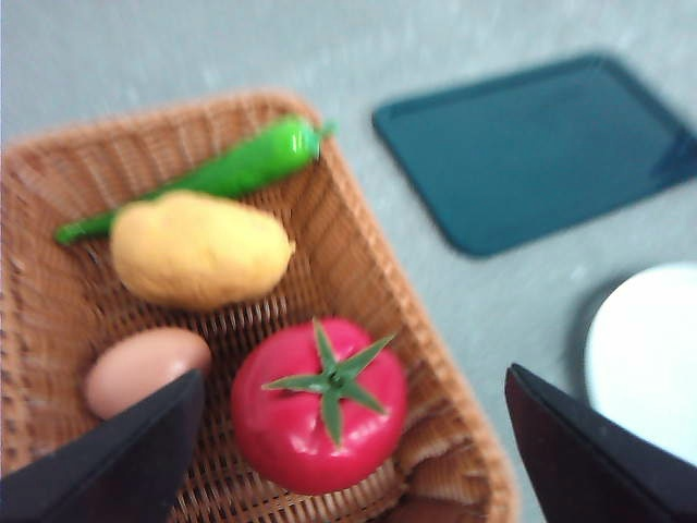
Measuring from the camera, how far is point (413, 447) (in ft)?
0.842

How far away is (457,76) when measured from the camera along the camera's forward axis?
0.451 m

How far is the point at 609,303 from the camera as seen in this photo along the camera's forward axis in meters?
0.324

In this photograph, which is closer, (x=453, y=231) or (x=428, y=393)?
(x=428, y=393)

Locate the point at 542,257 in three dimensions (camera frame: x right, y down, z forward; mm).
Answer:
(134, -3, 358)

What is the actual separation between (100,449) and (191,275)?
176 mm

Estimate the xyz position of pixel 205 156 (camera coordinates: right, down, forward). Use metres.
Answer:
(-0.100, -0.070, 0.327)

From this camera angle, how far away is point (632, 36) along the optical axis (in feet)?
1.682

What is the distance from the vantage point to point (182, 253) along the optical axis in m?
0.253

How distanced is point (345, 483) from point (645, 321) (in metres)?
0.238

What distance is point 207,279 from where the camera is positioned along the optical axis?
0.842 feet

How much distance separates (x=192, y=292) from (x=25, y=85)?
27.4 centimetres

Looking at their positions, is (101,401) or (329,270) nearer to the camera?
(101,401)

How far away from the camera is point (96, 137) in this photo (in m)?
0.297

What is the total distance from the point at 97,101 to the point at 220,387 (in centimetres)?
26.3

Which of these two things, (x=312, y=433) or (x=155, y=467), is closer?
(x=155, y=467)

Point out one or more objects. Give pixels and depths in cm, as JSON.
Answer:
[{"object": "yellow rounded fruit", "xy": [196, 248], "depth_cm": 25.4}, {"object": "brown egg", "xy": [142, 368], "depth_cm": 24.0}, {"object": "tomato", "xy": [319, 405], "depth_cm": 20.8}, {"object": "green pepper", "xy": [234, 169], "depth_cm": 30.1}, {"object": "basket", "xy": [359, 251], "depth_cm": 27.7}]

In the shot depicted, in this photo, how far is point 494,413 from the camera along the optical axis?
11.63 inches
